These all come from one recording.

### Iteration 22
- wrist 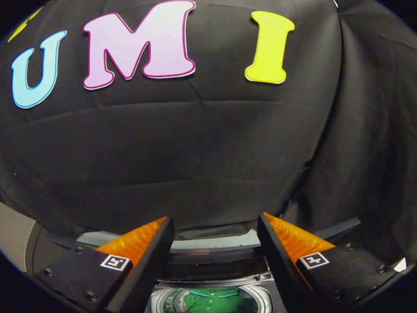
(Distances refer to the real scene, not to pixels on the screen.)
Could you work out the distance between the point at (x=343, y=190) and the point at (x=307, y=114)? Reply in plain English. Straight-line distance, the point at (x=343, y=190) to the point at (x=307, y=114): 38.2 cm.

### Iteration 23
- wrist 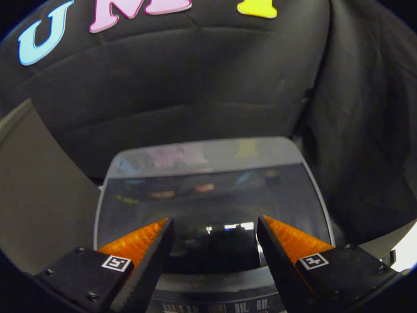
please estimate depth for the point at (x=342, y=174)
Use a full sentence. Along the camera's viewing axis, the point at (x=342, y=174) is 58.6 cm out.
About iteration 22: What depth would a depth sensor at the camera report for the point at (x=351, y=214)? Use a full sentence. By my estimate, the point at (x=351, y=214) is 47.9 cm from the camera.
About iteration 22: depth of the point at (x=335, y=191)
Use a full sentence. Relative to the camera, the point at (x=335, y=191) sits at a depth of 56.3 cm.
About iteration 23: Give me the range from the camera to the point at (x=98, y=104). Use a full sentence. The point at (x=98, y=104) is at a depth of 55.2 cm.
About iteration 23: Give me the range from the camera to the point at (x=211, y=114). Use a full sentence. The point at (x=211, y=114) is at a depth of 67.0 cm.
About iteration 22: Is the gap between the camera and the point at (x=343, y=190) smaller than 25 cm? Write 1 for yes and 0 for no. 0
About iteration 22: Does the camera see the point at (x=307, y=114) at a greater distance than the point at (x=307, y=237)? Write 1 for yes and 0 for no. 1
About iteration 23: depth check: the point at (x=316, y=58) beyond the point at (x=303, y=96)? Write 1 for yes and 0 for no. 0
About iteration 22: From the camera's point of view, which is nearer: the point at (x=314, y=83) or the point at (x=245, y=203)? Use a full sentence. Out of the point at (x=314, y=83) and the point at (x=245, y=203), closest to the camera is the point at (x=314, y=83).
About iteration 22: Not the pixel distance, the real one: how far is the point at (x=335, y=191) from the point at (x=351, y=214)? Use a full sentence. distance from the point at (x=335, y=191) to the point at (x=351, y=214) is roughly 14.4 cm
